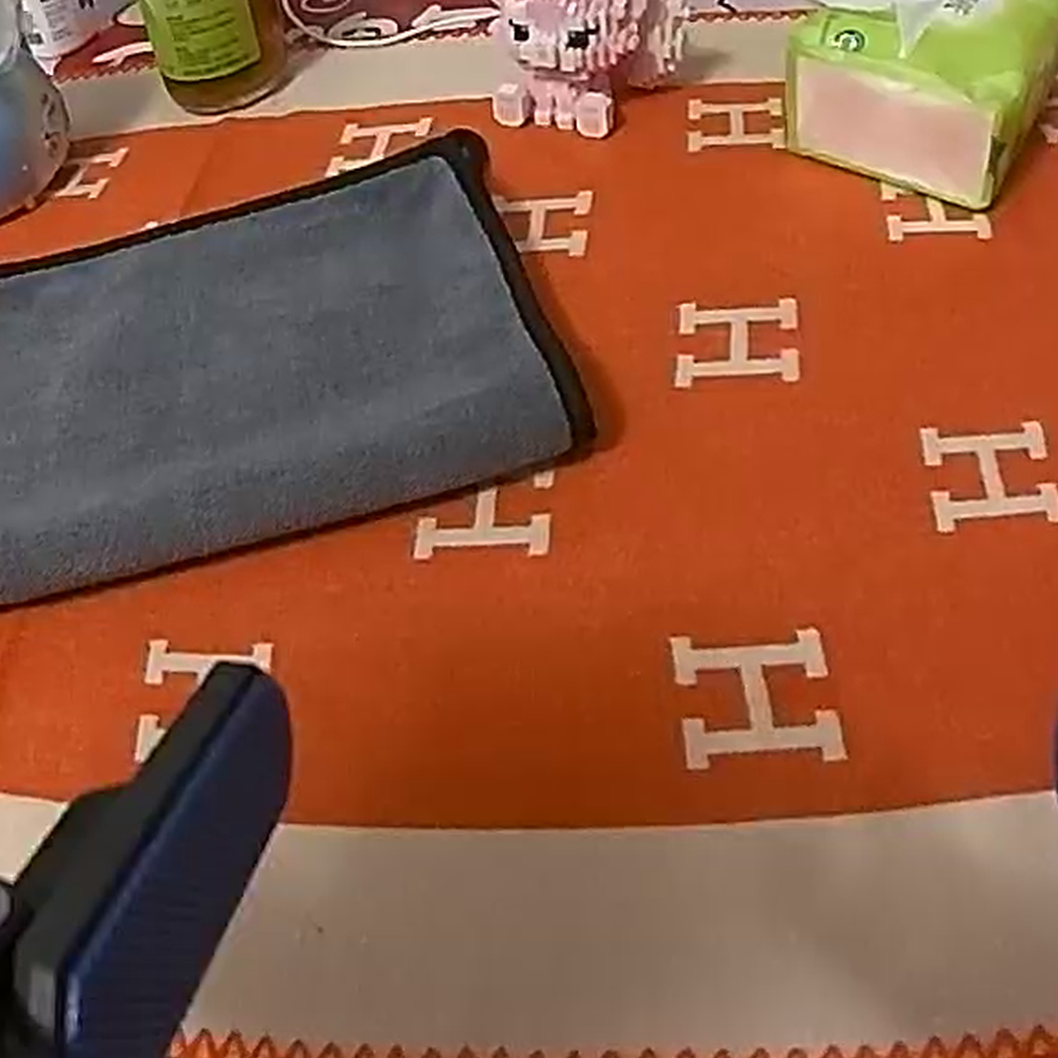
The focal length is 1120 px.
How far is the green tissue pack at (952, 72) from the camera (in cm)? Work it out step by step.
Physical size ≈ 11.3 cm
Opposite edges: (799, 21), (1042, 102)
Apparent size = √((1042 - 799)² + (102 - 21)²) = 256 px
Distance = focal length × physical size / apparent size = 1120 × 11.3 / 256 = 49.4 cm
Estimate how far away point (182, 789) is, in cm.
9.3
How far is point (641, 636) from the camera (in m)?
0.342
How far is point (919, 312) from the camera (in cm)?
43.8
